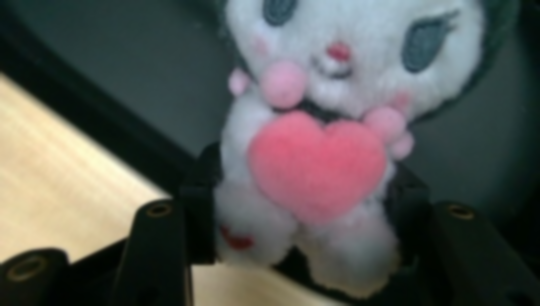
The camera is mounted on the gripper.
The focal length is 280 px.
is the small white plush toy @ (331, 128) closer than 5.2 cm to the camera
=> No
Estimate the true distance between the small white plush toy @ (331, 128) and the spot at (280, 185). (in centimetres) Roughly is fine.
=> ~2 cm
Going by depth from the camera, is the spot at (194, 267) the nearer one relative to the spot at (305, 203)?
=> No
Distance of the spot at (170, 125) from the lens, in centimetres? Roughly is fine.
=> ~12 cm
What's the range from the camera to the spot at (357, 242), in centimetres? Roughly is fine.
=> ~7 cm
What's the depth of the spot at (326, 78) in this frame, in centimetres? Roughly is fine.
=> ~6 cm
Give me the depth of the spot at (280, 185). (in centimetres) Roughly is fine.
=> ~7 cm
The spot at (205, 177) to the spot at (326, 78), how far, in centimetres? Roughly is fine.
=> ~4 cm
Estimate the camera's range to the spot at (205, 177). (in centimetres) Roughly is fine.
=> ~8 cm
